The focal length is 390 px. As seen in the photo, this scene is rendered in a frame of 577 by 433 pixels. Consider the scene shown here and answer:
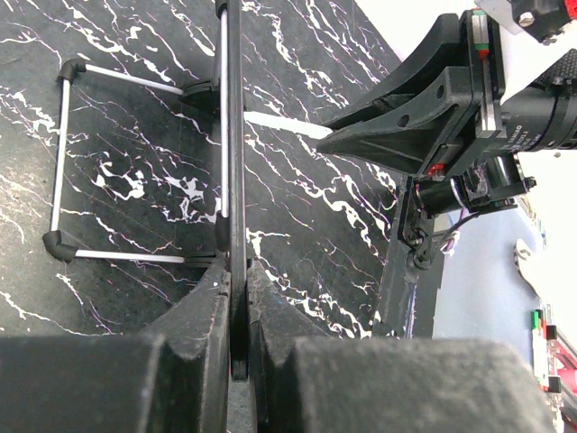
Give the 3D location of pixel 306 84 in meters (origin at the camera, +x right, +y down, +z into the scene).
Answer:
(0.022, -0.169, 0.506)

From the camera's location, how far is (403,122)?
10.16 inches

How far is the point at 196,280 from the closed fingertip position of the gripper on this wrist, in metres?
0.19

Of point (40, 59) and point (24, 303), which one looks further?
point (40, 59)

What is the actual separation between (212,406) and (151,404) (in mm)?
28

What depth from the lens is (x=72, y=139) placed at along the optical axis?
0.920 feet

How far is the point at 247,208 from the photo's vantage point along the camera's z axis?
1.264ft

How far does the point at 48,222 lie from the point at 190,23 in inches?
10.08

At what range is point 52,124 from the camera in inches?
10.73

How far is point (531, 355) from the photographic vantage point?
78.0 cm

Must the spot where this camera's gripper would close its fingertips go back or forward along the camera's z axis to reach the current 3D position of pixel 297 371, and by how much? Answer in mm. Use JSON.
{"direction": "back", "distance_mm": 114}

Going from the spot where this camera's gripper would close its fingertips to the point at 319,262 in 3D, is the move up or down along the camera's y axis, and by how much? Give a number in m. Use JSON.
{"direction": "down", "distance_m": 0.032}

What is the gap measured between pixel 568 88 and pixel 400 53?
54.1 centimetres

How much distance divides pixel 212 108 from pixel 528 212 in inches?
35.43

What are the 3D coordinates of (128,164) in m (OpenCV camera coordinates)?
(-0.131, -0.043, 0.307)

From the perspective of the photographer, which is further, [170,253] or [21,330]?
[170,253]

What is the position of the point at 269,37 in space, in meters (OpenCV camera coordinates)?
(-0.025, -0.219, 0.478)

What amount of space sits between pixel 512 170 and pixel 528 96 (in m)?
0.30

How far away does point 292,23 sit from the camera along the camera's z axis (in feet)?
1.71

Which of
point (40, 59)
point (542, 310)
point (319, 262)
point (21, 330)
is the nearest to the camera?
point (21, 330)

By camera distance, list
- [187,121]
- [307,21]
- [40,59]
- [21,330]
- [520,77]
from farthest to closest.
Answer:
1. [307,21]
2. [187,121]
3. [40,59]
4. [21,330]
5. [520,77]

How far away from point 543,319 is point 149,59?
0.89 m

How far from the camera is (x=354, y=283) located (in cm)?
47.0

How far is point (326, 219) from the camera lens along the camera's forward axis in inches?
18.27

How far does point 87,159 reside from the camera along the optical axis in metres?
0.28

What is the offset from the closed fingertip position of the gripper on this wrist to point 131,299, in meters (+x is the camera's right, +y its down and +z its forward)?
(-0.099, 0.043, 0.134)

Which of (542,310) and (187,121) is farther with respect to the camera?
(542,310)
